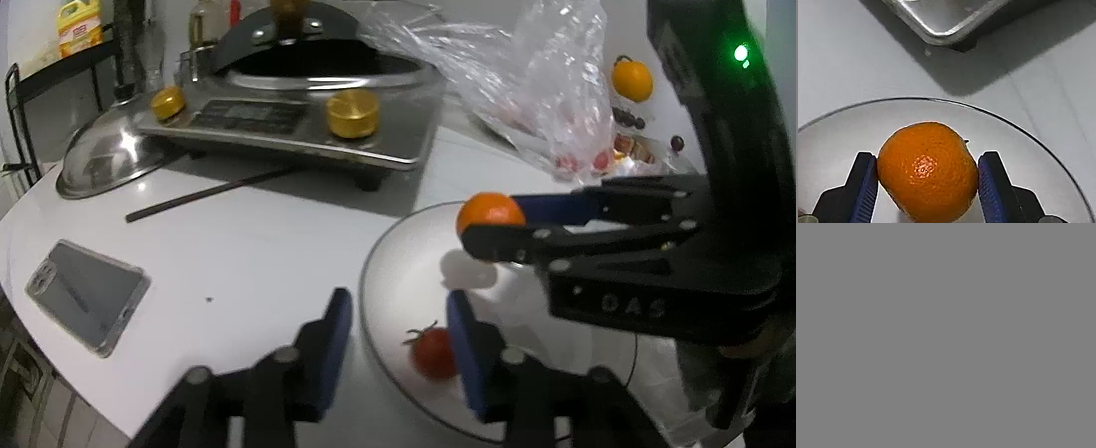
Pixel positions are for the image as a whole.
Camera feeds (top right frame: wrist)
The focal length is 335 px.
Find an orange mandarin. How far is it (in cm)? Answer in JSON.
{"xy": [929, 174], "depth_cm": 10.8}
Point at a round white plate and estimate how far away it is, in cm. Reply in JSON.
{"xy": [1040, 152], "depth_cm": 15.9}
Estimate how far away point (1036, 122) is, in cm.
21.1
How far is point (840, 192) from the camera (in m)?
0.094
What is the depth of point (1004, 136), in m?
0.171
